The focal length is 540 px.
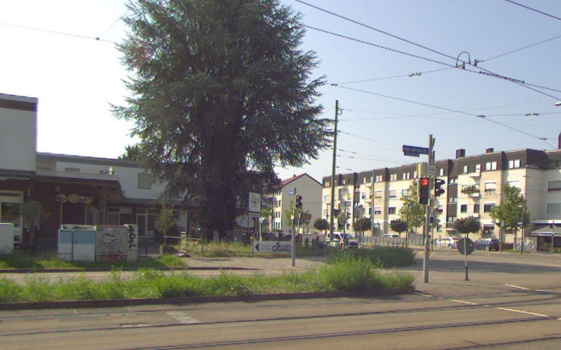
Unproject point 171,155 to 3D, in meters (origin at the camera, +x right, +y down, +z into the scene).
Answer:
(-7.35, -1.21, 37.35)

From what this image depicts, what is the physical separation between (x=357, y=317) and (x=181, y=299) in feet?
12.0

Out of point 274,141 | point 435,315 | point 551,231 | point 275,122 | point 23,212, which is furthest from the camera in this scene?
point 551,231

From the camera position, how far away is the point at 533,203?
69204 millimetres

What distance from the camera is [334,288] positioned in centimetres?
1275

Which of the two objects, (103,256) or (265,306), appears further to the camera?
(103,256)

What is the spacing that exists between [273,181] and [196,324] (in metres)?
29.7

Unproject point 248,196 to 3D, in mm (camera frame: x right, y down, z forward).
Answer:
(-2092, 1395, 36426)

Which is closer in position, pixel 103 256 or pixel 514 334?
pixel 514 334

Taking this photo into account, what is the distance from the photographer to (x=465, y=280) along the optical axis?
643 inches

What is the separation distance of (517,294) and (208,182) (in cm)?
2646

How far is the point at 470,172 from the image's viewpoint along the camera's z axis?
75.5 metres

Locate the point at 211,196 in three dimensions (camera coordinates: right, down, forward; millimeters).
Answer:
(-4633, 1429, 36985)

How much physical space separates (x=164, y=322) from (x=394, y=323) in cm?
373

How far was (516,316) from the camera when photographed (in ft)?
32.0

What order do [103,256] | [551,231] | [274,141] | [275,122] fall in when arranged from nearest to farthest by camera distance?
[103,256]
[275,122]
[274,141]
[551,231]

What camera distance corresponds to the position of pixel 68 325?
26.4 feet

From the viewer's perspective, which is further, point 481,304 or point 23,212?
point 23,212

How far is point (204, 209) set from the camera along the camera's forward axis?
35.9 m

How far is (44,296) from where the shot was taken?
32.2 ft

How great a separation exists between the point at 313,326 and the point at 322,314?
1.06 meters

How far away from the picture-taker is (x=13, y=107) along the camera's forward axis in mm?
25692

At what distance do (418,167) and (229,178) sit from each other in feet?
70.1
